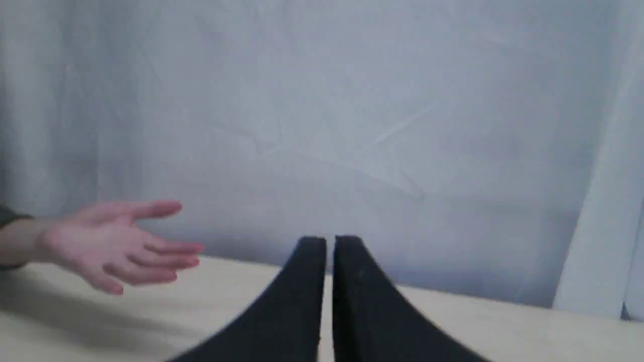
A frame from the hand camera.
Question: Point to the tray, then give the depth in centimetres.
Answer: no tray in this image

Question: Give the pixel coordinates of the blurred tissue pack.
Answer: not in frame

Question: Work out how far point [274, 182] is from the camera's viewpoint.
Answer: 73.3 cm

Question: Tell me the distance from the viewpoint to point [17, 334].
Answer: 48.8 cm

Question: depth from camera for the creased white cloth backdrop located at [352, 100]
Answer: 68.5 cm

